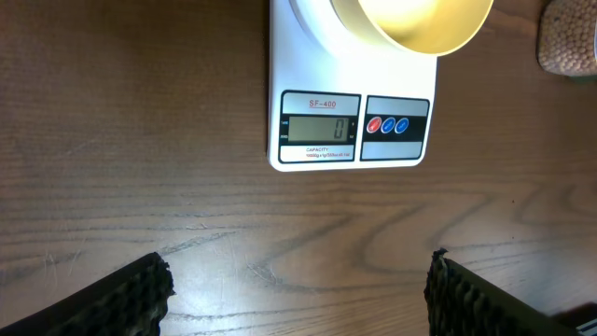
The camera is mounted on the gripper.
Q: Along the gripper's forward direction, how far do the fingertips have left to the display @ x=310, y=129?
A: 0.15 m
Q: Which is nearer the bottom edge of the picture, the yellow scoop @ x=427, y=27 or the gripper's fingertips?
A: the gripper's fingertips
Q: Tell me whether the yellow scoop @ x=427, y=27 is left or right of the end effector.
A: right
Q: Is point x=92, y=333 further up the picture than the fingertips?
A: no
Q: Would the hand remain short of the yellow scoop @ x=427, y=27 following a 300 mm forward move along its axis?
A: no
